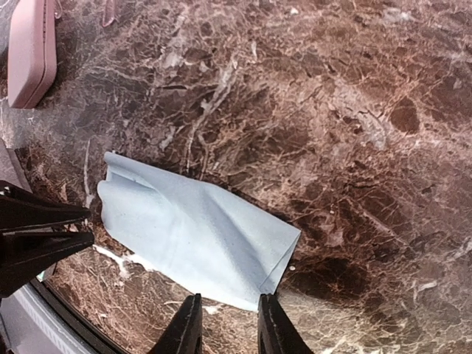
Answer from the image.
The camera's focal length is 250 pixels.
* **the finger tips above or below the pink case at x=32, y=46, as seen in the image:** below
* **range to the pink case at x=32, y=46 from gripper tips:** 10.5 inches
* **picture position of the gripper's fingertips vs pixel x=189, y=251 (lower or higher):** lower
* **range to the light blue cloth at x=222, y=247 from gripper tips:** 1.6 inches
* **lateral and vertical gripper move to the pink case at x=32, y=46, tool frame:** left by 7.4 inches, up by 5.0 inches
